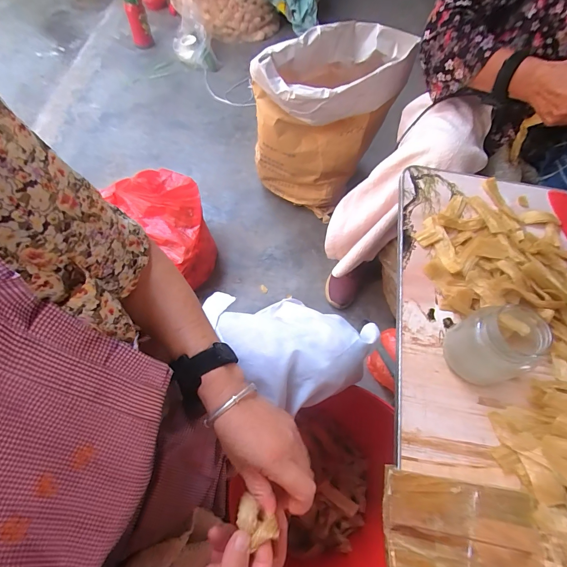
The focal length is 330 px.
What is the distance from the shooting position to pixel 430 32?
0.621 meters

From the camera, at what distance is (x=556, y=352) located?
0.417 metres

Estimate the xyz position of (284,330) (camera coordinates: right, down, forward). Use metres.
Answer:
(0.001, 0.065, 0.457)

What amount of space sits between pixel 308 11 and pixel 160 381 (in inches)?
63.69

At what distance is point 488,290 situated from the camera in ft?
1.382

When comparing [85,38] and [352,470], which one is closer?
[352,470]

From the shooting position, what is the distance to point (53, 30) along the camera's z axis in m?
1.373

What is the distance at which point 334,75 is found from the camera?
34.55 inches

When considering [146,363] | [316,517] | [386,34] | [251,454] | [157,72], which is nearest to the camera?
[146,363]

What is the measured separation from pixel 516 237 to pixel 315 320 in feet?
1.008

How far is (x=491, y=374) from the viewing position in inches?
14.46

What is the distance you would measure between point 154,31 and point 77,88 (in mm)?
396

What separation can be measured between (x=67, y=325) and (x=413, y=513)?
13.77 inches

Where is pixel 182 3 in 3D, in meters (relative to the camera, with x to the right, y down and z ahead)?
(-0.396, -1.090, 1.261)

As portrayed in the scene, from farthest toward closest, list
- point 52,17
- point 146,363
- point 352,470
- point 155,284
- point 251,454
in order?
point 52,17, point 352,470, point 155,284, point 251,454, point 146,363

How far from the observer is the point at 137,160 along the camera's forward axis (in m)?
1.107

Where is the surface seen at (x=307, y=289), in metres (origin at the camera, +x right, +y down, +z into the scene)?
(0.069, 0.017, 0.971)

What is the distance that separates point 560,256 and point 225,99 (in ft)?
3.893

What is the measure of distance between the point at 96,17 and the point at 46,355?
1.777 m

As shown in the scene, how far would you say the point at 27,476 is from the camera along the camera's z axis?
201 millimetres

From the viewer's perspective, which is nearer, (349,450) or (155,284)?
(155,284)

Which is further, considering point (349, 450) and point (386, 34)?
point (386, 34)

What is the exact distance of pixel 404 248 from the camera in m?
0.489
